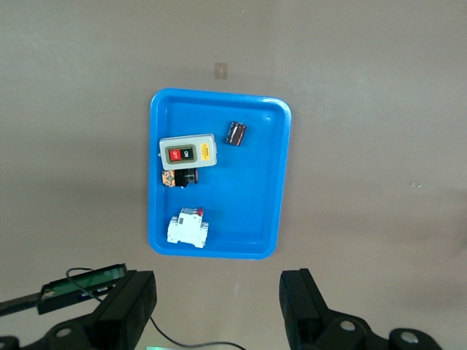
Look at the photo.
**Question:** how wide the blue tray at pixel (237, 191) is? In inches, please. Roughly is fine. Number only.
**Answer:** 10

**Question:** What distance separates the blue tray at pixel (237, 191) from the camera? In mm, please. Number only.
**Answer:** 592

